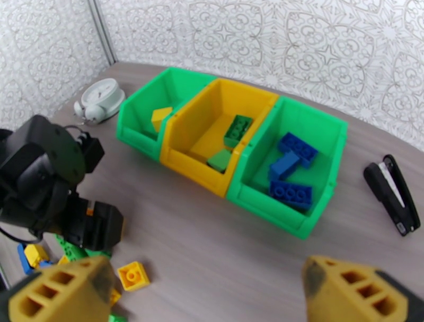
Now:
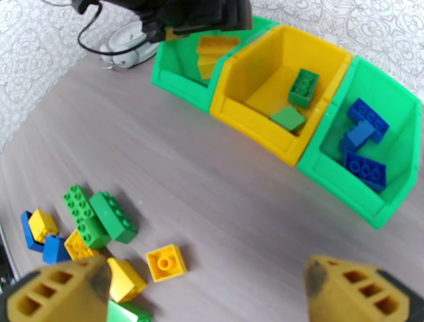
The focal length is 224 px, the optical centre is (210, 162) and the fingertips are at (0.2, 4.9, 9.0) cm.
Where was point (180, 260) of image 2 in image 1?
[143, 273]
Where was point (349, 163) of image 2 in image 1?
[273, 189]
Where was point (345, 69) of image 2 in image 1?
[267, 112]
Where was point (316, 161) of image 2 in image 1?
[239, 191]
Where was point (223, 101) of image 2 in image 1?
[168, 152]
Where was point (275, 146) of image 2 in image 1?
[208, 184]
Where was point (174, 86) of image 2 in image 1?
[133, 140]
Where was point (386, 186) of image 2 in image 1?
[312, 203]
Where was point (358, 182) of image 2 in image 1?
[279, 204]
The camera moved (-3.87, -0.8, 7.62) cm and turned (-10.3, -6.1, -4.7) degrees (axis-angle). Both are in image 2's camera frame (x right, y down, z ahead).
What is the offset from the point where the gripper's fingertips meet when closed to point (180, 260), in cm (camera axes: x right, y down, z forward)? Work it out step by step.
Same point in image 1: (143, 273)
Lens distortion: too large to triangulate
Depth ≈ 20.5 cm
Right of the camera ≈ -3.0 cm
Down from the camera ≈ 9.7 cm
From the fingertips = (right, down, depth) − fingertips = (-3.0, 9.7, 20.5) − (0.2, 4.9, 9.0) = (-3.2, 4.8, 11.5) cm
Between the fingers? no
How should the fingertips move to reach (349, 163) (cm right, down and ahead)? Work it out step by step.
Same point in image 1: (273, 189)
Lens distortion: too large to triangulate
Depth ≈ 21.9 cm
Right of the camera ≈ 16.0 cm
Down from the camera ≈ 0.1 cm
From the fingertips = (right, down, depth) − fingertips = (16.0, 0.1, 21.9) − (0.2, 4.9, 9.0) = (15.8, -4.8, 12.9) cm
Between the fingers? no
